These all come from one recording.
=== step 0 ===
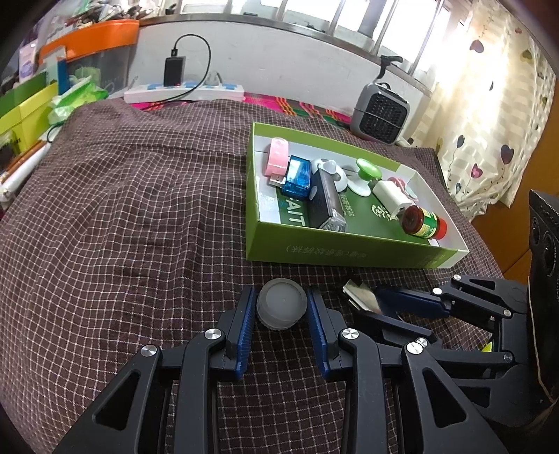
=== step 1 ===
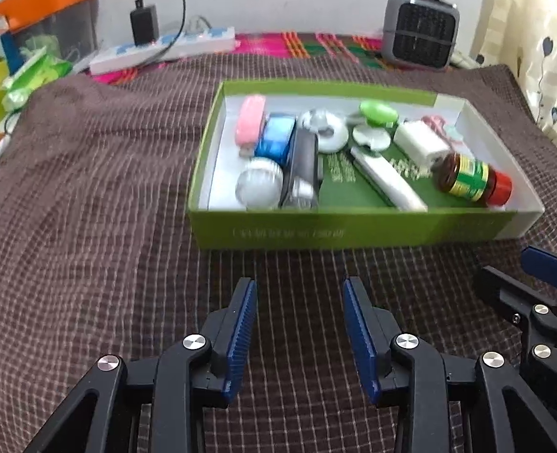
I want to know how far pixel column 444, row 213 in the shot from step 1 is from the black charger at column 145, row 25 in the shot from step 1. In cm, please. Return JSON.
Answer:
{"value_cm": 48.5}
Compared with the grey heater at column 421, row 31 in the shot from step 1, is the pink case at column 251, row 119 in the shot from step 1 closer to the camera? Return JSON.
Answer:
{"value": true}
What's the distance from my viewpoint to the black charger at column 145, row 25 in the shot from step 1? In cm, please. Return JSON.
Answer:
{"value_cm": 35.2}
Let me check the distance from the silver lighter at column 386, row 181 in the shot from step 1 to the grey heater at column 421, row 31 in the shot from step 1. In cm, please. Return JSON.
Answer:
{"value_cm": 31.6}
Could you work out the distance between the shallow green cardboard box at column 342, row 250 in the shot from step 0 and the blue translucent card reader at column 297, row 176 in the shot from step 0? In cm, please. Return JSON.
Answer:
{"value_cm": 8.2}
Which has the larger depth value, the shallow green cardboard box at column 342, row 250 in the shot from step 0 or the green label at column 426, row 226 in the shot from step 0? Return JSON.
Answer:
{"value": "green label"}
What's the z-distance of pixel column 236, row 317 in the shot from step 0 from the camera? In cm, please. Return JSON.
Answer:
{"value_cm": 9.0}
